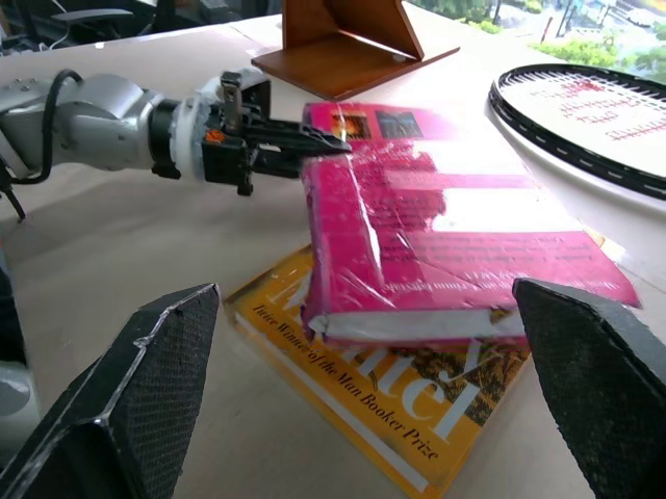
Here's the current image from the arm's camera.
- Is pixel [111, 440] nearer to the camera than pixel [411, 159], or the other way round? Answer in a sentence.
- Pixel [111, 440] is closer to the camera.
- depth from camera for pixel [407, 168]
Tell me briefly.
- Maybe 10.6 inches.
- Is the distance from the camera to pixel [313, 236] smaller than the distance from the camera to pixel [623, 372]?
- No.
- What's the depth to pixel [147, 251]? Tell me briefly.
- Roughly 11.5 inches.
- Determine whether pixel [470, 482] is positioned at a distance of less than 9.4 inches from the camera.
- Yes.
